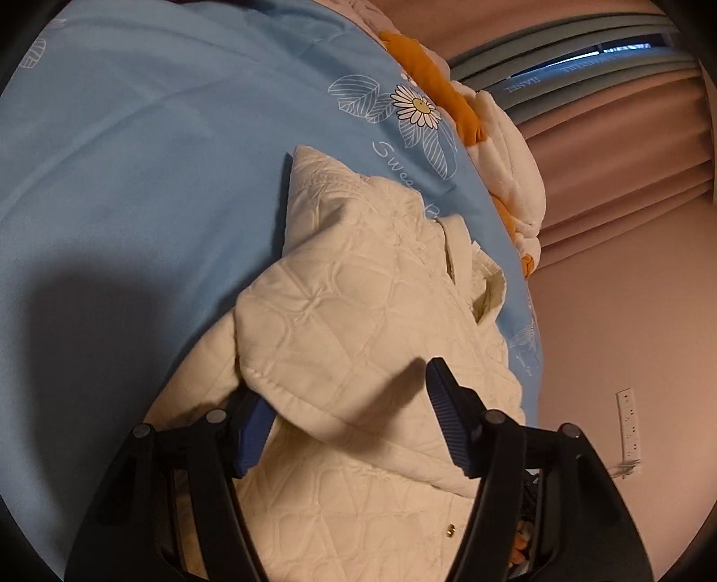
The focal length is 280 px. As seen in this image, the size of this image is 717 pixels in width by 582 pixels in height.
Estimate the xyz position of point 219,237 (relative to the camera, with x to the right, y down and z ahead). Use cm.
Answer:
(-6.4, -2.6, 11.4)

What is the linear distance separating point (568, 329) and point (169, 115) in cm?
158.0

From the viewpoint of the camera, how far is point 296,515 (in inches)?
3.39

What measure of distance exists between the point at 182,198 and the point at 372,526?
0.628 ft

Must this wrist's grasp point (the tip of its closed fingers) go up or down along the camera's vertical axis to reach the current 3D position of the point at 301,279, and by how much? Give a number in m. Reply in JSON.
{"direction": "up", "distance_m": 0.041}

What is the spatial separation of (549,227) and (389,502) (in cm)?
153.2

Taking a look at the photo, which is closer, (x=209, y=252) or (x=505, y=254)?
(x=209, y=252)

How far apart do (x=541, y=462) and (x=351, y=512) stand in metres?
0.094

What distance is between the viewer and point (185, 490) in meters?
0.063

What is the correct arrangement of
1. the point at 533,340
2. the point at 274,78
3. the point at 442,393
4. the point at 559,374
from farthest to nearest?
the point at 559,374 > the point at 533,340 > the point at 274,78 > the point at 442,393

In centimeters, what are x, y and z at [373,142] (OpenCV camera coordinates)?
(1.5, -16.9, 27.3)

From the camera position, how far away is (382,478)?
0.427ft

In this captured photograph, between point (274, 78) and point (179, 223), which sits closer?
point (179, 223)

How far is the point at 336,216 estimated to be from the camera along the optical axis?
0.404ft

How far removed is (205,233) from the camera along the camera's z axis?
0.355 feet

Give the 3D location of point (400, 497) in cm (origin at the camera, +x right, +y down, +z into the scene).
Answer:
(2.5, 12.6, 13.6)

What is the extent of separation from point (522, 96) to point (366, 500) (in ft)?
4.103

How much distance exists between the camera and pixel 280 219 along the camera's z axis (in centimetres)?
14.8

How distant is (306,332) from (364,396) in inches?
1.38

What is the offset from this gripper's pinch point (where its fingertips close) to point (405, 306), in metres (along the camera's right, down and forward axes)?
(0.023, -0.029, 0.006)

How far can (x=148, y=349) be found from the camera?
75 millimetres

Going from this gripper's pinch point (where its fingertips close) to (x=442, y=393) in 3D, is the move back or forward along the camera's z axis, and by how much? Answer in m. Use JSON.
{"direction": "back", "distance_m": 0.034}

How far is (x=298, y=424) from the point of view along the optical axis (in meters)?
0.095

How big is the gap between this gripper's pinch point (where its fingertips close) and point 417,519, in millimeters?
127

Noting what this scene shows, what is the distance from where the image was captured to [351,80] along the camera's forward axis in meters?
0.236

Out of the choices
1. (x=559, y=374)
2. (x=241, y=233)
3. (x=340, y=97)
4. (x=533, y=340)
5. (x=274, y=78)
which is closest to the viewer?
(x=241, y=233)

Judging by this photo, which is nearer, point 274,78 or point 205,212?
point 205,212
